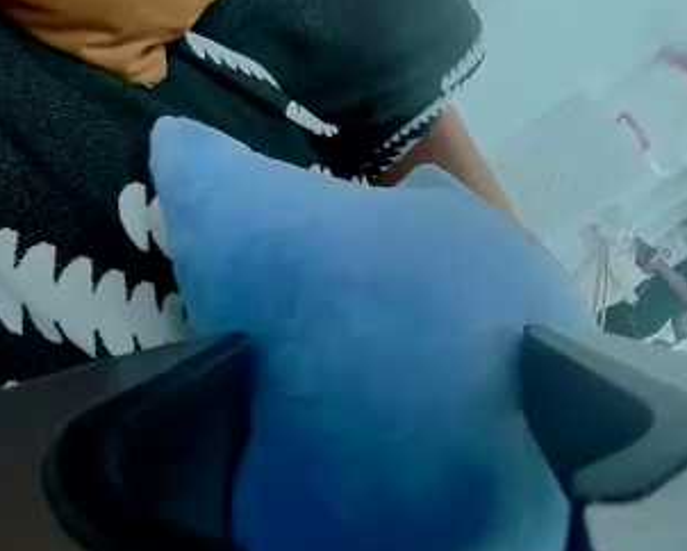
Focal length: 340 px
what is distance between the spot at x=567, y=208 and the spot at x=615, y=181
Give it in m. 0.119 meters
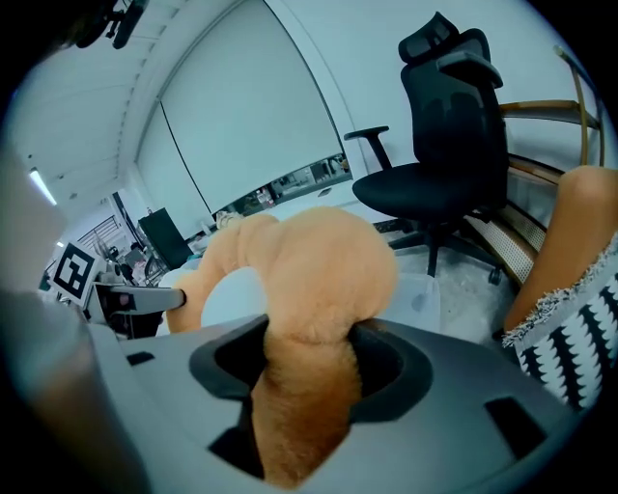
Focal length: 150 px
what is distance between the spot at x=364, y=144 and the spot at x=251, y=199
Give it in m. 1.248 meters
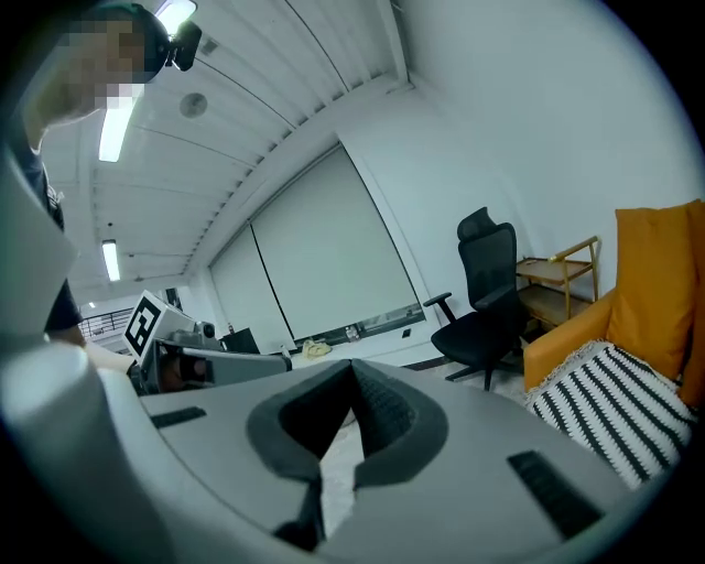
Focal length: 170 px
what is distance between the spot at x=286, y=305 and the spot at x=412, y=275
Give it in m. 1.620 meters
